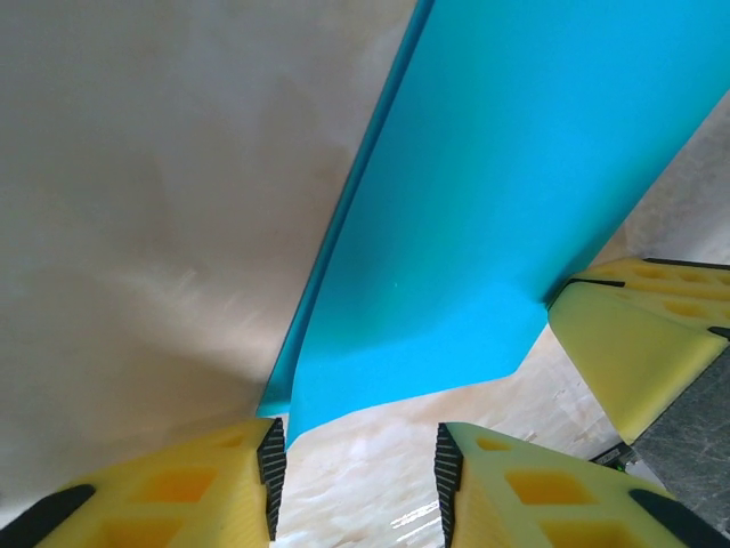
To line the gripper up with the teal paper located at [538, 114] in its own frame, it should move 3.4 centimetres to the right and 6.3 centimetres up.
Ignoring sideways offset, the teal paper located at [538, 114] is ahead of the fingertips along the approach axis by 2.1 centimetres.
